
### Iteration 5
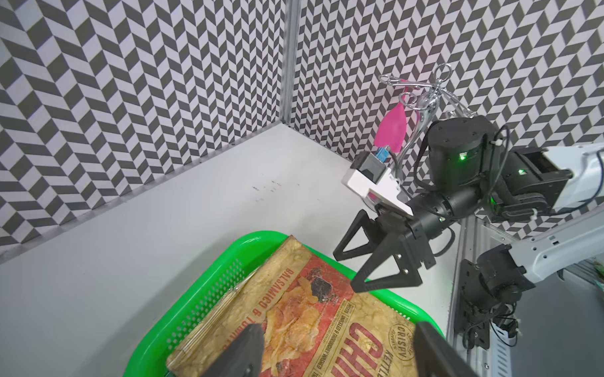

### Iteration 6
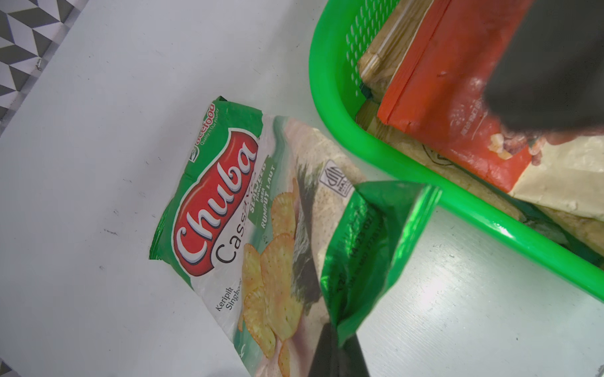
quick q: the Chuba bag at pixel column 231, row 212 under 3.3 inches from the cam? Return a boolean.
false

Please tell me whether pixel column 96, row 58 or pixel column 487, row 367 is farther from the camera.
pixel column 96, row 58

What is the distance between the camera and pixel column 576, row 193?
~5.2 inches

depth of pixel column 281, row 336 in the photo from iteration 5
~11.2 inches

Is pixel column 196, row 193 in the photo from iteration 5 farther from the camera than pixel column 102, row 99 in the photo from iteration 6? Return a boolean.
true

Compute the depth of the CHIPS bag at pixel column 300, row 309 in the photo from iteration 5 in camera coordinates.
~12.1 inches

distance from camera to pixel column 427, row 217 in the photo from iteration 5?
~9.6 inches

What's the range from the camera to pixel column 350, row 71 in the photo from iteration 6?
~7.5 inches

